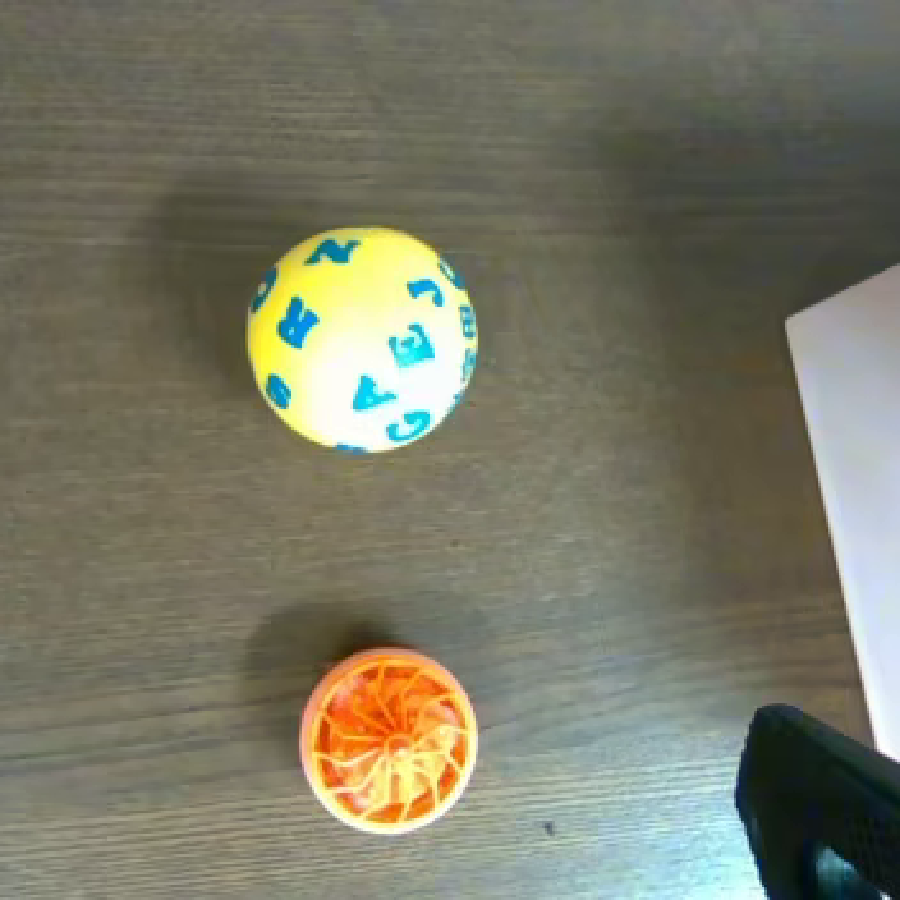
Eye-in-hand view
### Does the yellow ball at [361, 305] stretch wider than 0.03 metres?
yep

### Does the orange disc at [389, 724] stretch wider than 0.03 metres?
yep

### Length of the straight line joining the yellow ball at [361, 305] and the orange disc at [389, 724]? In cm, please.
roughly 11.8 centimetres

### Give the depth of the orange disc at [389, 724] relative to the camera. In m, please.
roughly 0.237 metres

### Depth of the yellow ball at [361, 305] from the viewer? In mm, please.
roughly 216 millimetres

